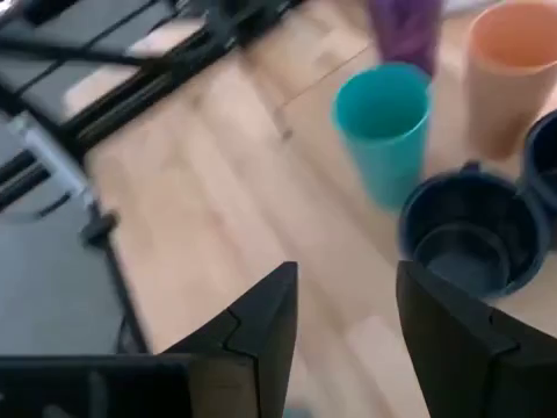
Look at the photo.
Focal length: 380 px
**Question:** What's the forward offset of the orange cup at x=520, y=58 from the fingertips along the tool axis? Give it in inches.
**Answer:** 10.1 inches

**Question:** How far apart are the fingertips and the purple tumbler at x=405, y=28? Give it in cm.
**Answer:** 32.7 centimeters

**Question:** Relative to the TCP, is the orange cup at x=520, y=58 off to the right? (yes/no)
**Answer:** yes

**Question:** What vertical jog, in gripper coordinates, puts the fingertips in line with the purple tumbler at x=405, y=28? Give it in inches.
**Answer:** 3.7 inches up

